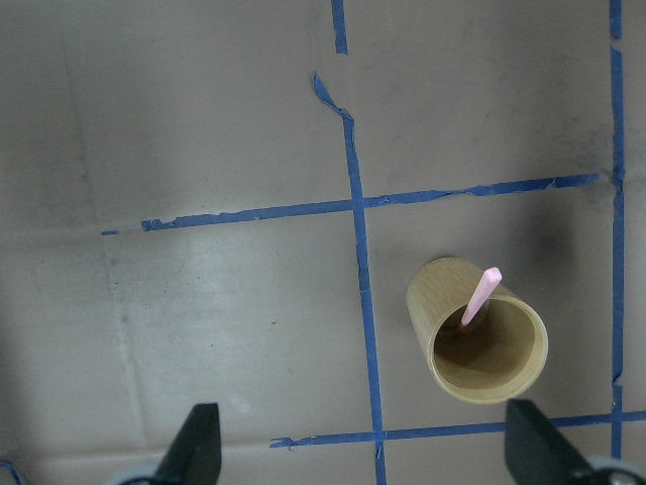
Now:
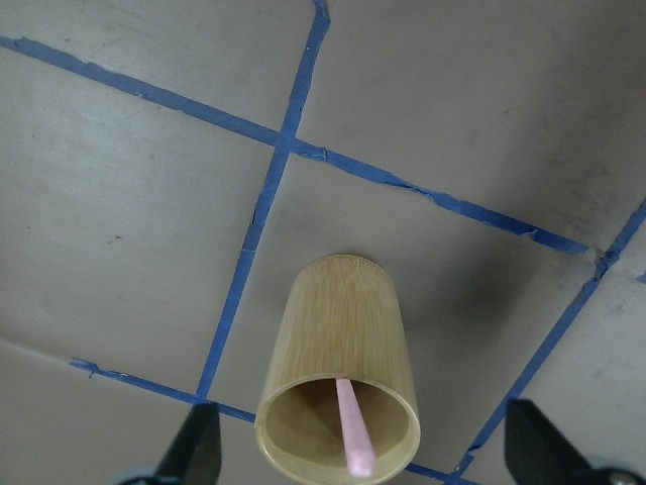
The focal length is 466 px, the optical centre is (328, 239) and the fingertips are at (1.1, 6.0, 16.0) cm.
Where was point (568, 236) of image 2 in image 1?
[579, 173]
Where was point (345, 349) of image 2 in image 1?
[463, 290]
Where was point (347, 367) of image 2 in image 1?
[470, 295]
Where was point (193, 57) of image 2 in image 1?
[281, 179]
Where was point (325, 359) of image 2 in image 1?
[453, 299]
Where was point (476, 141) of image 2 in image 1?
[480, 142]
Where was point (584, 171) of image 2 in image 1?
[562, 126]
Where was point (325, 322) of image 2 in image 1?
[441, 289]
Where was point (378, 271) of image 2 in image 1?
[461, 259]
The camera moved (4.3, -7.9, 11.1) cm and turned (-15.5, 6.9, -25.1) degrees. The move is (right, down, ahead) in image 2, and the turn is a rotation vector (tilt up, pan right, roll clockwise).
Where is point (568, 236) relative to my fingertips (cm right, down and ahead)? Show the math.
Match in image 1: (579, 173)
Lens distortion: small
With the camera's turn undone = (579, 173) rotated by (15.5, -6.9, 25.1) degrees = (552, 152)
Disparity in y = 152 - 236 = -84 px
Pixels from centre = 152 - 239 = -87 px
Depth = (focal length * move down - pixels from centre * move ahead) / disparity = (466 * (-7.9) - (-87) * 11.1) / (-84) = (-3681.4 - (-965.7)) / (-84) = -2715.7 / (-84) = 32.3 cm
Right of the camera = (x - centre x) * depth / focal length = (568 - 328) * 32.3 / 466 = 16.6 cm
Down from the camera = (y - centre y) * depth / focal length = (236 - 239) * 32.3 / 466 = -0.2 cm
Offset = (right, down, depth) - fingertips = (16.6, -0.2, 32.3) - (1.1, 6.0, 16.0) = (15.5, -6.2, 16.3) cm
Would the fingertips close on that exact spot? no
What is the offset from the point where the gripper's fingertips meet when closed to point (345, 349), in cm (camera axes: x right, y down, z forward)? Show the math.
Match in image 1: (463, 290)
Lens distortion: small
With the camera's turn undone = (463, 290) rotated by (15.5, -6.9, 25.1) degrees = (398, 206)
Disparity in y = 206 - 349 = -143 px
Pixels from centre = 206 - 239 = -33 px
Depth = (focal length * move down - pixels from centre * move ahead) / disparity = (466 * (-7.9) - (-33) * 11.1) / (-143) = (-3681.4 - (-366.3)) / (-143) = -3315.1 / (-143) = 23.2 cm
Right of the camera = (x - centre x) * depth / focal length = (345 - 328) * 23.2 / 466 = 0.8 cm
Down from the camera = (y - centre y) * depth / focal length = (349 - 239) * 23.2 / 466 = 5.5 cm
Offset = (right, down, depth) - fingertips = (0.8, 5.5, 23.2) - (1.1, 6.0, 16.0) = (-0.3, -0.5, 7.2) cm
Would the fingertips close on that exact spot? no
